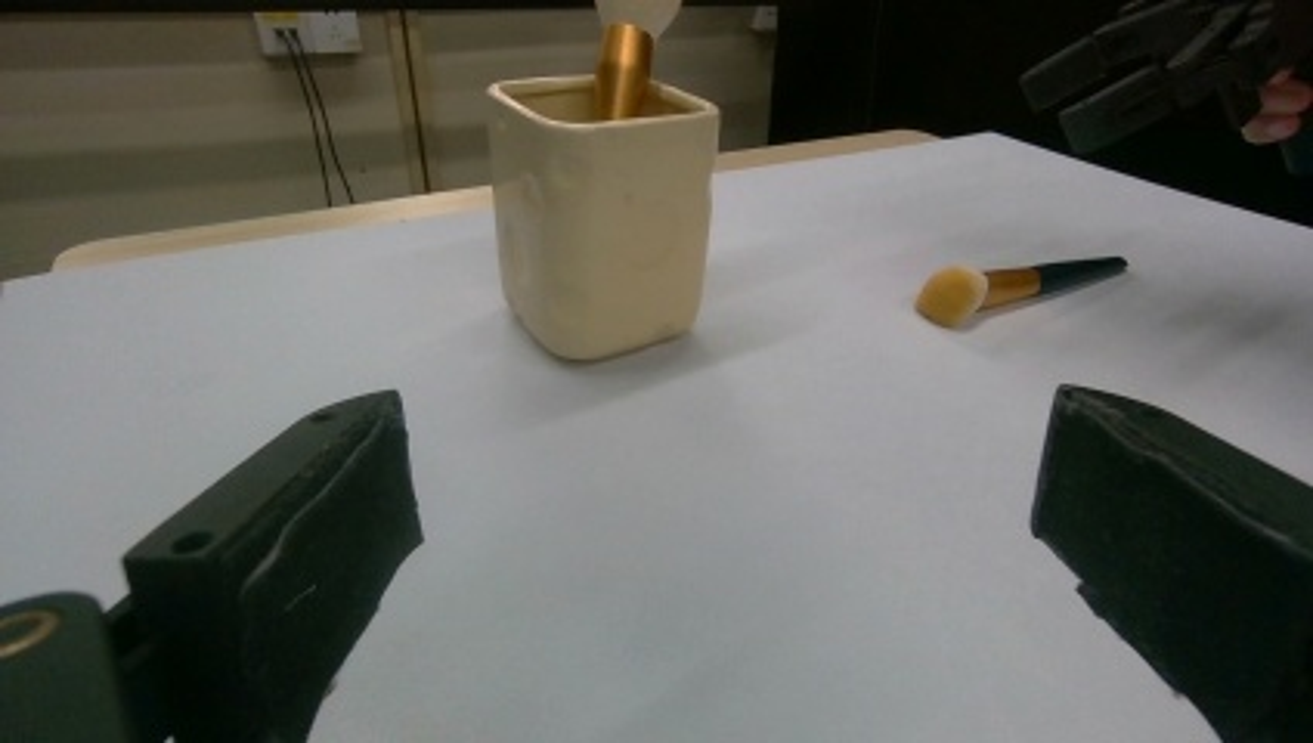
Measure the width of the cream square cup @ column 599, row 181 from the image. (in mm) about 96 mm
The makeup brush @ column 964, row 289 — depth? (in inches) about 13.8 in
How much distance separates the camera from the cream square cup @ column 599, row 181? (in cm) about 25.6 cm
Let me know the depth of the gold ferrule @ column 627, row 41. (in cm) about 29.4 cm
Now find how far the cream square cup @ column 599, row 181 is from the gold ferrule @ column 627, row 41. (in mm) about 82 mm
